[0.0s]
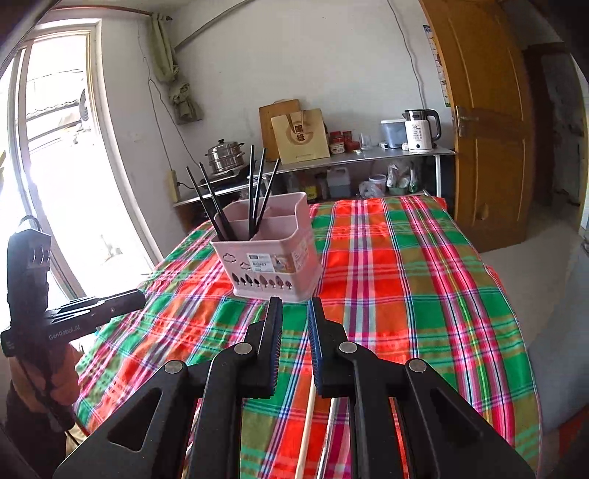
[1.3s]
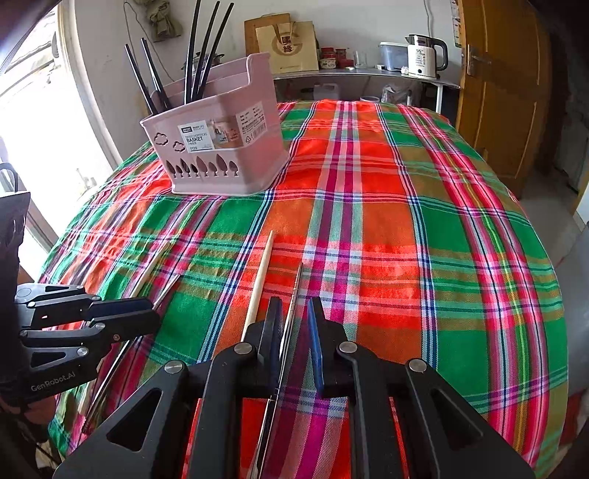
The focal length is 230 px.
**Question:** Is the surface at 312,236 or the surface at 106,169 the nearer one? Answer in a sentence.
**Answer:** The surface at 312,236 sits closer.

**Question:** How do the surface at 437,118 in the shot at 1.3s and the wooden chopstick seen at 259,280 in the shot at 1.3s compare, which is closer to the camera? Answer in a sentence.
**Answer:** Pretty sure it's the wooden chopstick seen at 259,280 in the shot at 1.3s.

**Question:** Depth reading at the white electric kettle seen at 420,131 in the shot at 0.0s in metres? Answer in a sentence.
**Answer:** The white electric kettle seen at 420,131 in the shot at 0.0s sits about 0.92 metres away.

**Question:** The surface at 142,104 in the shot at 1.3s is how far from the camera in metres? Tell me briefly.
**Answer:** Depth: 1.01 metres.

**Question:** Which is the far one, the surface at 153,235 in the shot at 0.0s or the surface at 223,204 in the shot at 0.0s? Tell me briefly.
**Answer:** The surface at 223,204 in the shot at 0.0s, I'd say.

